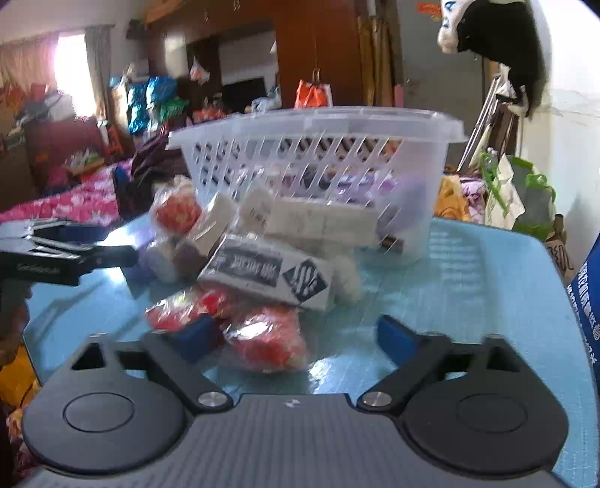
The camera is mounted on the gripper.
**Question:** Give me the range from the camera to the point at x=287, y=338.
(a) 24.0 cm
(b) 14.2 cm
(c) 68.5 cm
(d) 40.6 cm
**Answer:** (b) 14.2 cm

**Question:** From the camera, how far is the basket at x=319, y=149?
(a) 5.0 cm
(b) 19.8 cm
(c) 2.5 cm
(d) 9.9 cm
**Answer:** (b) 19.8 cm

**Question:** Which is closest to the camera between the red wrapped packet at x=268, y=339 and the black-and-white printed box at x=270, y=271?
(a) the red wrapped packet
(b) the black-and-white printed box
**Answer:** (a) the red wrapped packet

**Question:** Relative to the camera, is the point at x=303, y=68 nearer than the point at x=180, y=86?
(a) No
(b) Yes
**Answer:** (b) Yes

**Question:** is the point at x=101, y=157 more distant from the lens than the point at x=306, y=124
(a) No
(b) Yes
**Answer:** (b) Yes

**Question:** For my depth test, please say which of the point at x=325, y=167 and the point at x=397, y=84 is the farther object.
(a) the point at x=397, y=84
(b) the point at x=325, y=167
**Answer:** (a) the point at x=397, y=84

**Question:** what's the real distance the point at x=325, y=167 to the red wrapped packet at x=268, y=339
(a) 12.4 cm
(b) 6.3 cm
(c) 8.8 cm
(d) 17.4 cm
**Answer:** (a) 12.4 cm

